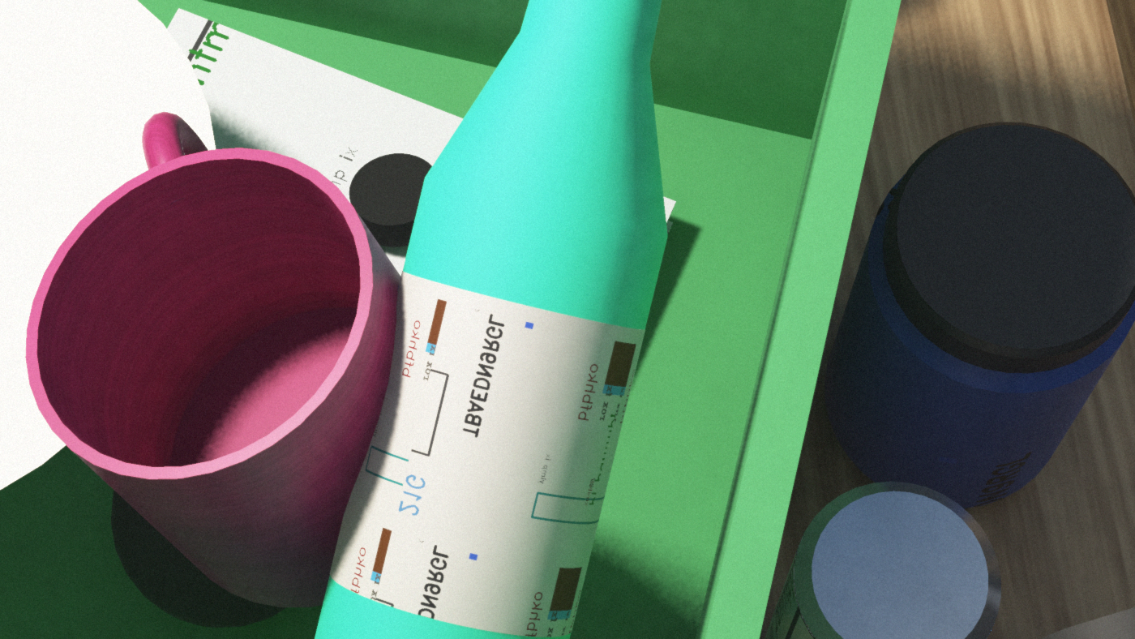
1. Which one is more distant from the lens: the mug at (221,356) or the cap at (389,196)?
The cap is further.
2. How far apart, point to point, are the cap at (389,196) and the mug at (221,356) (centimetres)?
Just about 12.3 cm.
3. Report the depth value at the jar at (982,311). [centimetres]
The camera is 64.2 cm from the jar at (982,311).
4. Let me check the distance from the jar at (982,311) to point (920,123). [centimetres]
Roughly 17.7 cm.
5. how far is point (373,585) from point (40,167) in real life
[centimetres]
Straight line: 19.4 cm.
